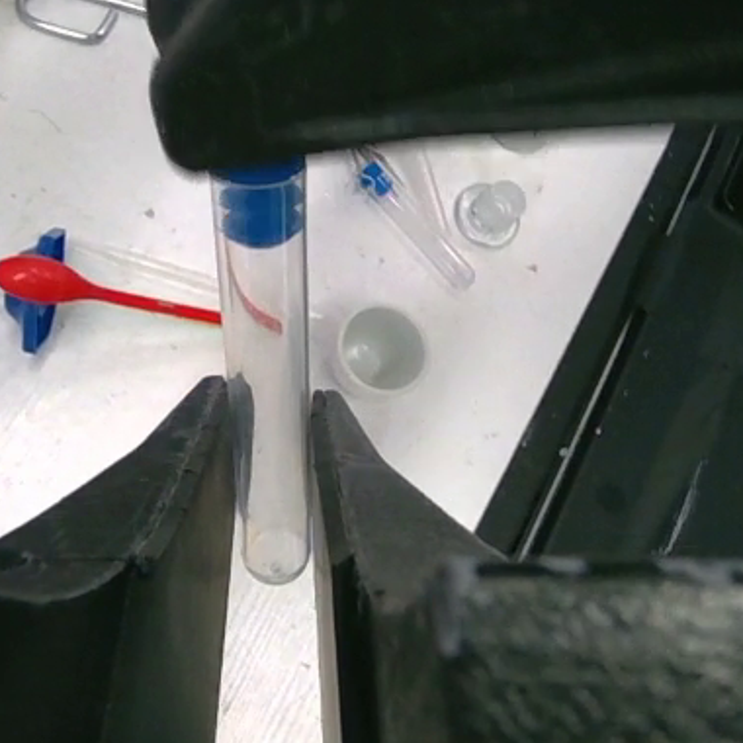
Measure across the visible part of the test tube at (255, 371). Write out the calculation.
Physical size ≈ 1.2 cm
Edge pixels: (225, 372), (307, 370)
Size in pixels = √((307 − 225)² + (372 − 370)²) = 82 px
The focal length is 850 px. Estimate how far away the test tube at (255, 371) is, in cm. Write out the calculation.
Distance from the camera = focal length × physical size / size in pixels = 850 × 1.2 / 82 = 12.4 cm
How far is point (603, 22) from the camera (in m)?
0.087
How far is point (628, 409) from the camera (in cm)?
46.5
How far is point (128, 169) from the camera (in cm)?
42.6
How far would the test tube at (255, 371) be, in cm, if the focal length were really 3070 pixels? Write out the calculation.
Distance from the camera = focal length × physical size / size in pixels = 3070 × 1.2 / 82 = 44.9 cm
